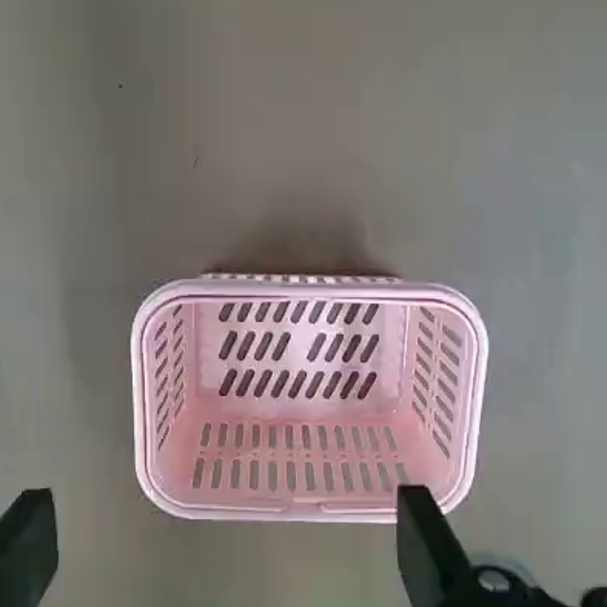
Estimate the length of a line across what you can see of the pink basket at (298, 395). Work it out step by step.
Real size ~ 27.5 cm
Opposite edges: (135, 395), (481, 401)
Apparent size = sqrt((481 - 135)**2 + (401 - 395)**2) = 346 px
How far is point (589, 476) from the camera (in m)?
0.642
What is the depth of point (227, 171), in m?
0.578
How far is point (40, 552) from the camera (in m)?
0.130
